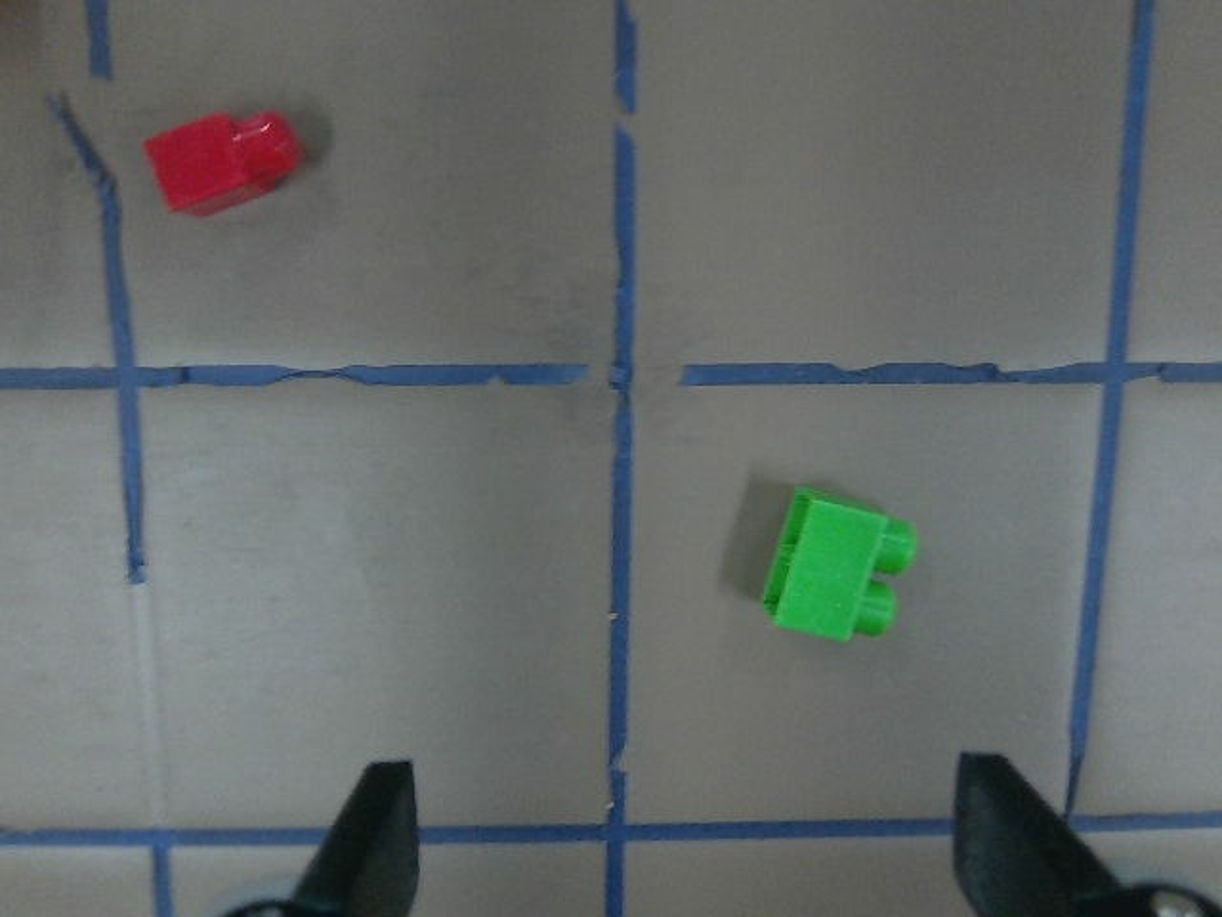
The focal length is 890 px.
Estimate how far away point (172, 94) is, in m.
0.404
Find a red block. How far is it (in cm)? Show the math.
Position in the image: (214, 163)
Opposite edges: (159, 183), (294, 133)
Size in the image = sqrt((294 - 159)**2 + (183 - 133)**2) = 144 px
True size ~ 6.1 cm
Depth = focal length * true size / size in the image = 890 * 6.1 / 144 = 37.7 cm
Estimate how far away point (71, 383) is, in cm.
42.6
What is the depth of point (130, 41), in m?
0.400
